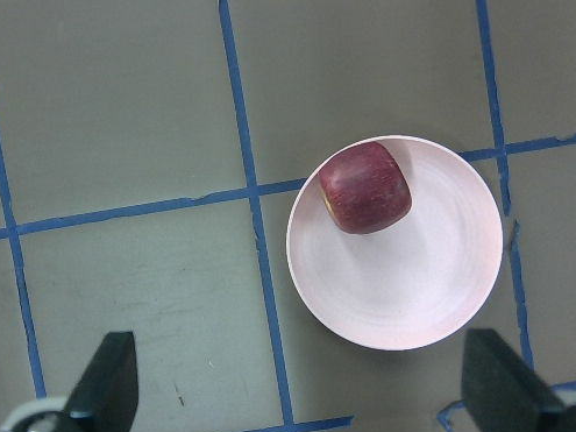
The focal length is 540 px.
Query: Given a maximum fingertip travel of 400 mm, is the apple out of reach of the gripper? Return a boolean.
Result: false
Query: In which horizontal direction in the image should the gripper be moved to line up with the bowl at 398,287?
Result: right
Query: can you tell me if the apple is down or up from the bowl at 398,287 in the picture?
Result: up
